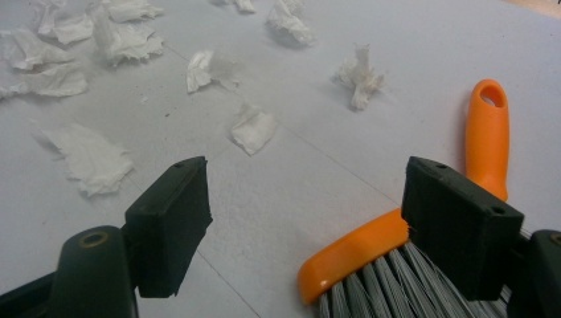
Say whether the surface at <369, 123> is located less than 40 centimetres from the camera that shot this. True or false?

true

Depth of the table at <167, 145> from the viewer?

17.8 centimetres

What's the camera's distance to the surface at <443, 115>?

20.2 centimetres

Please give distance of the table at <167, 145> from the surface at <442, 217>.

15.4 centimetres

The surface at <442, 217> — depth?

7.7 centimetres

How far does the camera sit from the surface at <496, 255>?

6.6 centimetres

